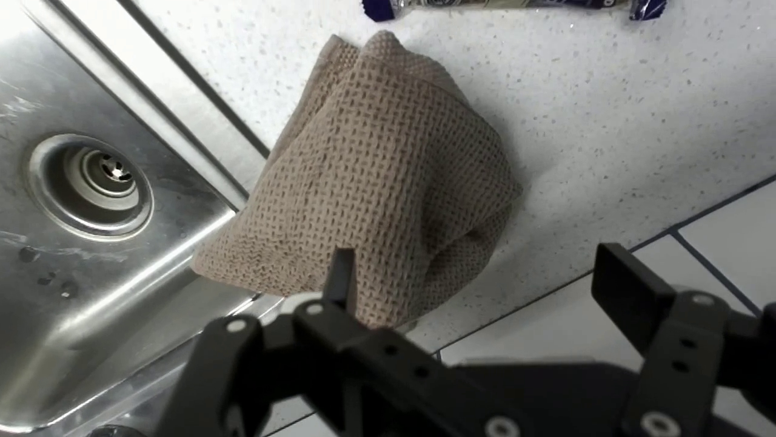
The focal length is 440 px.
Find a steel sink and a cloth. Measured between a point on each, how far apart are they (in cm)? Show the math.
Steel sink: at (36, 96), depth ~ 38.4 cm
Cloth: at (388, 170), depth ~ 21.0 cm
Offset in the image plane ~ 31.7 cm
Depth offset = 38.4 - 21.0 = 17.4 cm
Total distance = sqrt(offset in the image plane**2 + depth offset**2) = sqrt(31.7**2 + 17.4**2) = 36.2 cm
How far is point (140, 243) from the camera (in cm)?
46.5
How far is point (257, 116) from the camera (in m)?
0.269
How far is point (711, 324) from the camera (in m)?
0.102
